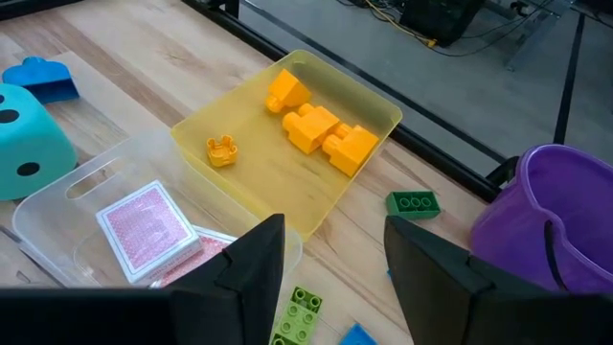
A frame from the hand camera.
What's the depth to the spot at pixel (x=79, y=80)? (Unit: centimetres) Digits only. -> 42.2
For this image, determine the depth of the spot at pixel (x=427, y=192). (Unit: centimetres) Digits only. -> 41.7
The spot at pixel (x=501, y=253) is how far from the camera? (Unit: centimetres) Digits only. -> 34.3
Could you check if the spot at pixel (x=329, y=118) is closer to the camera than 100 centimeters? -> yes
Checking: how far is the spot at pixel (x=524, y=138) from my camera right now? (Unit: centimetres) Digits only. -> 209.8
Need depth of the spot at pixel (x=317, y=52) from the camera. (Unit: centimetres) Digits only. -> 215.9
